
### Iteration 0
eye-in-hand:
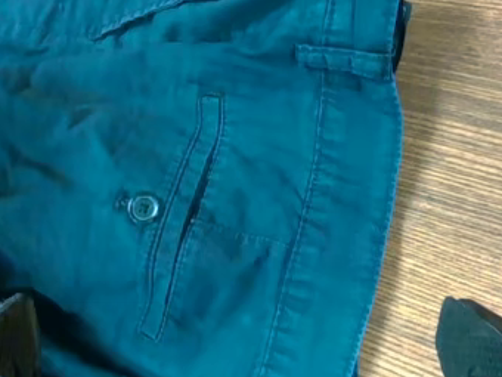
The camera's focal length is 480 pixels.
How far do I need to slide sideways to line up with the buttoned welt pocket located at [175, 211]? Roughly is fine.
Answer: 38 mm to the left

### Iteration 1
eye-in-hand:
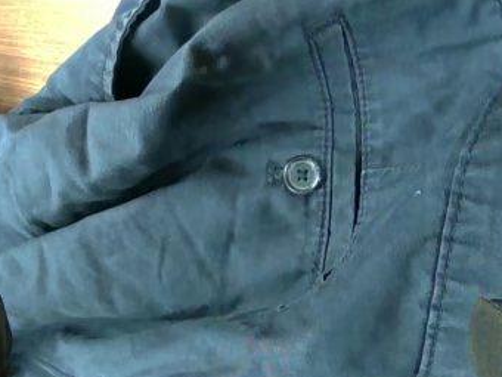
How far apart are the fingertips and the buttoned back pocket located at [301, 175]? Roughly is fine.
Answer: ~110 mm

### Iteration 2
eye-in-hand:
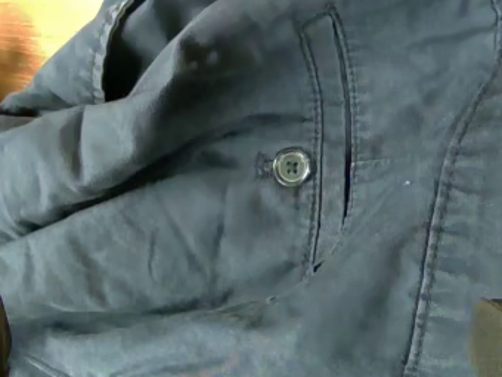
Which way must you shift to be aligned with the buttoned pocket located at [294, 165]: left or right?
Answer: right
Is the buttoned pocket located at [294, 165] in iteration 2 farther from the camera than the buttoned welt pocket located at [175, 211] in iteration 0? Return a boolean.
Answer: false
